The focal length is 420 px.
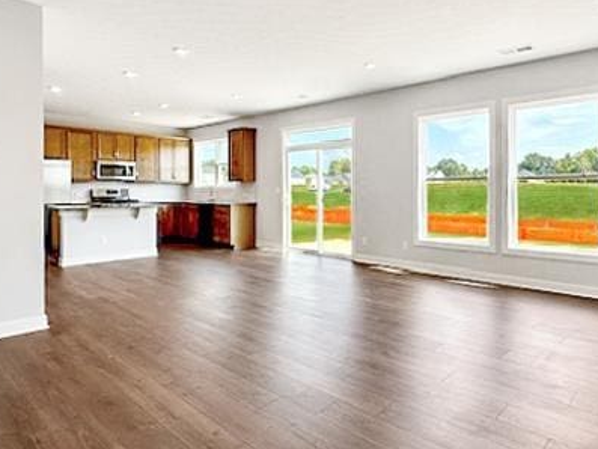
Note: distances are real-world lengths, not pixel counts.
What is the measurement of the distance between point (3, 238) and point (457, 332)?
373 cm

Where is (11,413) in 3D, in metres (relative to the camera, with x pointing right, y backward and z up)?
(-1.48, -2.53, -0.99)

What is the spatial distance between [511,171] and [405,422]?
3.94 m

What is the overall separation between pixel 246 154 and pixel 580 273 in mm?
6598

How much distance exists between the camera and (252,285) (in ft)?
18.0

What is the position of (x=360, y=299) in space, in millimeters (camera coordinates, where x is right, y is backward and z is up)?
(707, -4624, -815)

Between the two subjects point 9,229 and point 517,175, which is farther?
point 517,175

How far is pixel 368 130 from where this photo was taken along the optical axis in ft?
22.2

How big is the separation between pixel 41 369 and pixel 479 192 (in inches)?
191

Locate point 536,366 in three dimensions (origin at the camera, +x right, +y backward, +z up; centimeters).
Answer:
(159, -263, -95)

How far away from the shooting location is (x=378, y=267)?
648 cm

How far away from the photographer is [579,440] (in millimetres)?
1833

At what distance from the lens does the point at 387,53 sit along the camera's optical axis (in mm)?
4669

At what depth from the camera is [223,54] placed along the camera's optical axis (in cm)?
505

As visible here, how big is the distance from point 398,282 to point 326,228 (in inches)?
109

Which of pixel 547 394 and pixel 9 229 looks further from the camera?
pixel 9 229

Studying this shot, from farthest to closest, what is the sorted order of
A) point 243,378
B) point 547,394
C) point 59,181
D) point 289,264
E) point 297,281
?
point 59,181 → point 289,264 → point 297,281 → point 243,378 → point 547,394

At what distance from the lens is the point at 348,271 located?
6.21m

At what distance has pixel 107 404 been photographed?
254cm

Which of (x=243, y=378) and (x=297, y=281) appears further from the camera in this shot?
(x=297, y=281)

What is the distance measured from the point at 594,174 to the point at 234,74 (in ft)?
15.4

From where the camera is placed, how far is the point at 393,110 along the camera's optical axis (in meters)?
6.33

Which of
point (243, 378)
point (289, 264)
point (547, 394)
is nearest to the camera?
point (547, 394)
